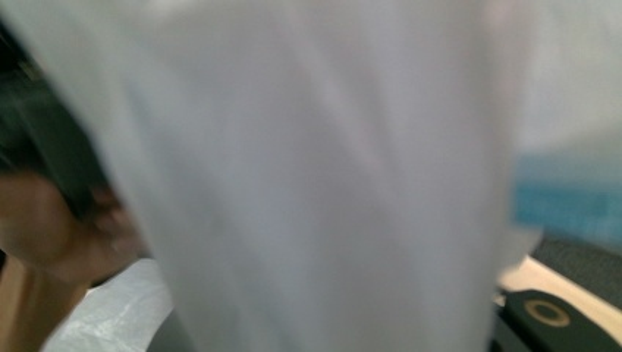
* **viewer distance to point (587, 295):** 49.3 cm
